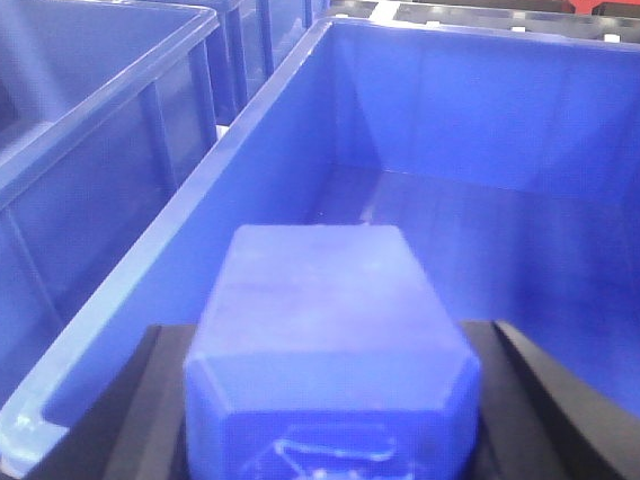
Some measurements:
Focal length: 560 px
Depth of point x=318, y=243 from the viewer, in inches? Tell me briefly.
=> Point x=318, y=243 lies at roughly 4.5 in from the camera.
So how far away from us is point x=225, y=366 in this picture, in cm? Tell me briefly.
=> The camera is separated from point x=225, y=366 by 7.2 cm.
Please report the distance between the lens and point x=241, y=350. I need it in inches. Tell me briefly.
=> Measured from the camera, point x=241, y=350 is 2.9 in away.
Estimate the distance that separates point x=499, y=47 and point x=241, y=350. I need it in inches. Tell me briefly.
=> Point x=499, y=47 and point x=241, y=350 are 20.5 in apart.
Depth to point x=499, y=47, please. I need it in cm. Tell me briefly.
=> The distance from the camera to point x=499, y=47 is 52.2 cm.
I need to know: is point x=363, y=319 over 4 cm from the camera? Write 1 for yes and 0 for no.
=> 1
